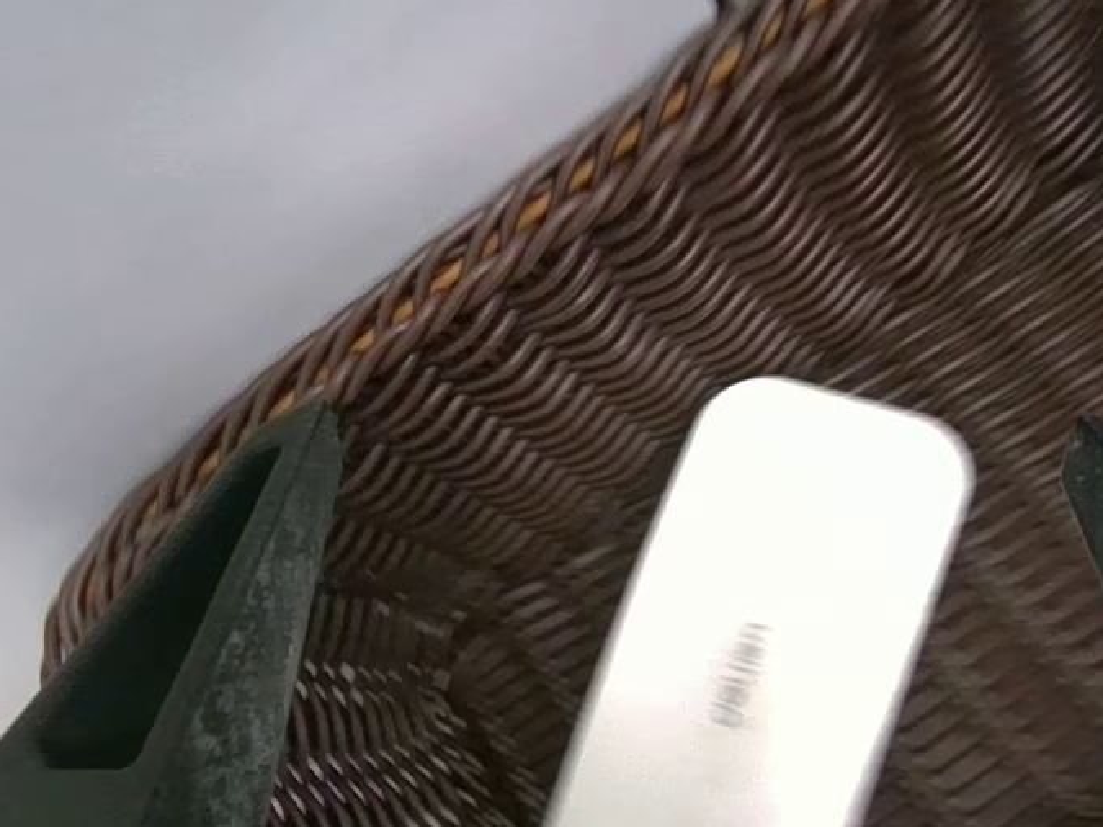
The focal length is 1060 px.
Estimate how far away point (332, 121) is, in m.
0.165
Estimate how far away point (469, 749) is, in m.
0.279
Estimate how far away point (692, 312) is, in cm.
22.6
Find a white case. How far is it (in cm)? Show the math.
Position in the image: (765, 636)
Opposite edges: (609, 641), (888, 733)
Apparent size = sqrt((888 - 609)^2 + (733 - 641)^2) = 294 px
Physical size: about 6.2 cm
Distance = focal length * physical size / apparent size = 1060 * 6.2 / 294 = 22.4 cm
